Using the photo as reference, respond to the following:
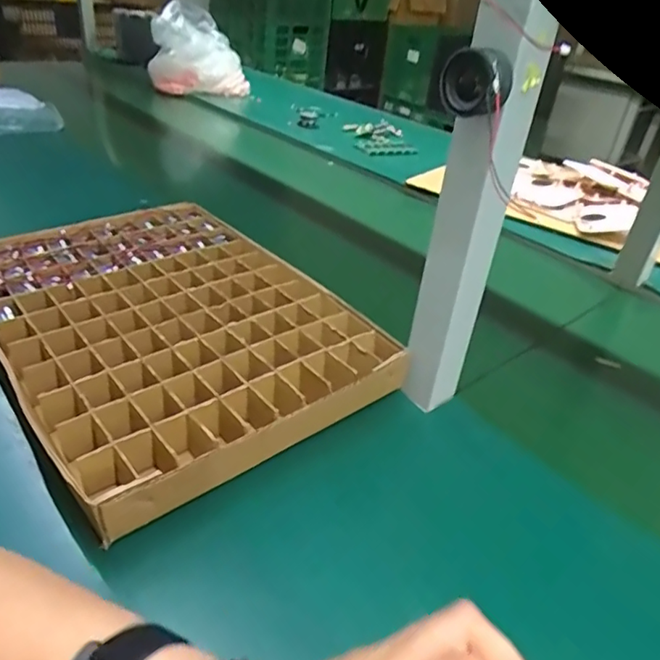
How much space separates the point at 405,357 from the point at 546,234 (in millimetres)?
425

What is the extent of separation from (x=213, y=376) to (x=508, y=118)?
295mm

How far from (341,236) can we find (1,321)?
1634 mm

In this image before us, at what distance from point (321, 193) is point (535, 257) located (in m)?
1.154

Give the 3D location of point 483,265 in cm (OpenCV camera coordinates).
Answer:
(12.0, -5.1, 43.3)

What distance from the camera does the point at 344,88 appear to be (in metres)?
2.677

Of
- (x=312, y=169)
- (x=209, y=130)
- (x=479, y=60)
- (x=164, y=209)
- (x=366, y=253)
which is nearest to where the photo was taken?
(x=479, y=60)

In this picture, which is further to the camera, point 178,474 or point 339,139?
point 339,139

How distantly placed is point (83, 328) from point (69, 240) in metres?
0.161

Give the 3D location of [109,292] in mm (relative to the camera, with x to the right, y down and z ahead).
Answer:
(-217, -37, 546)

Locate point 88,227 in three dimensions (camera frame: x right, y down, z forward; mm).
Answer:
(-279, -118, 640)

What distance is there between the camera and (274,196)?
171.5 cm

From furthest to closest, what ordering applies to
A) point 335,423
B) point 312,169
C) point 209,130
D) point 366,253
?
1. point 366,253
2. point 312,169
3. point 209,130
4. point 335,423

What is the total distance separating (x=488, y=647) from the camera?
20.9cm

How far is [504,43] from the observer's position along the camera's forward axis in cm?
34.1

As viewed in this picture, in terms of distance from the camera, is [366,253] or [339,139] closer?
[339,139]

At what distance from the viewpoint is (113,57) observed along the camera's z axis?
1436 millimetres

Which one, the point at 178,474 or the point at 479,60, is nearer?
the point at 479,60

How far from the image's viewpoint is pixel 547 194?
93.0cm

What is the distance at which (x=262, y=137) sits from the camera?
4.607 feet

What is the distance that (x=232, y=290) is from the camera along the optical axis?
22.33 inches

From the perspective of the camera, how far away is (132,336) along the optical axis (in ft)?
1.601

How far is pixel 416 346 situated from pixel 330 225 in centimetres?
155.7
